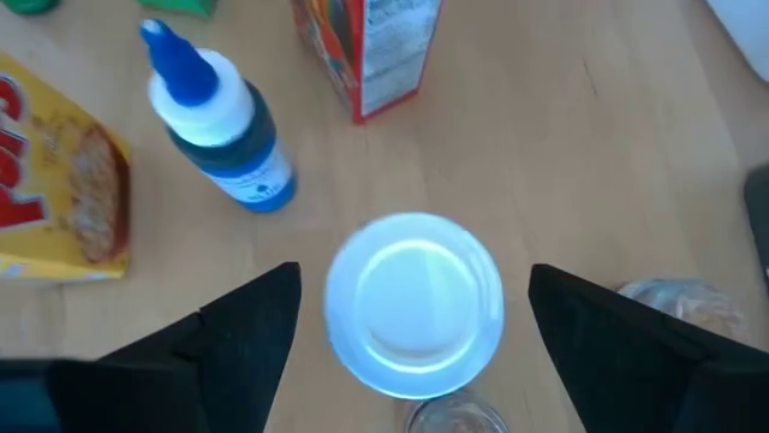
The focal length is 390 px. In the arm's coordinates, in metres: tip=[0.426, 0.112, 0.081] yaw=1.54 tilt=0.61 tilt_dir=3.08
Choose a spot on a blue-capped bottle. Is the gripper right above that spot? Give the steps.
Blue-capped bottle: pixel (209, 106)
Where the gripper would land: (420, 280)
Error right in the image ≈ -0.062 m
Error up in the image ≈ 0.050 m
Image right, in the arm's axes = (cos(yaw), sin(yaw)) = (cos(1.54), sin(1.54)) = (0.031, 1.000)
Image up, in the arm's axes = (-sin(yaw), cos(yaw)) = (-1.000, 0.031)
Move = error right × image right + error up × image up = -0.062 × (0.031, 1.000) + 0.050 × (-1.000, 0.031) = (-0.052, -0.060) m
Goal = tip + move = (0.426, 0.112) + (-0.052, -0.060) = (0.374, 0.052) m
Distance to move = √((-0.052)² + (-0.060)²) = 0.079 m
Lined up (within 0.02 m)? 0.079 ≥ 0.02, so no
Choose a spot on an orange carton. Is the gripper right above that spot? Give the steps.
Orange carton: pixel (63, 155)
Where the gripper would land: (420, 280)
Error right in the image ≈ -0.142 m
Error up in the image ≈ 0.054 m
Image right, in the arm's axes = (cos(yaw), sin(yaw)) = (cos(1.54), sin(1.54)) = (0.031, 1.000)
Image up, in the arm's axes = (-sin(yaw), cos(yaw)) = (-1.000, 0.031)
Move = error right × image right + error up × image up = -0.142 × (0.031, 1.000) + 0.054 × (-1.000, 0.031) = (-0.058, -0.140) m
Goal = tip + move = (0.426, 0.112) + (-0.058, -0.140) = (0.368, -0.028) m
Distance to move = √((-0.058)² + (-0.140)²) = 0.152 m
Lined up (within 0.02 m)? 0.152 ≥ 0.02, so no
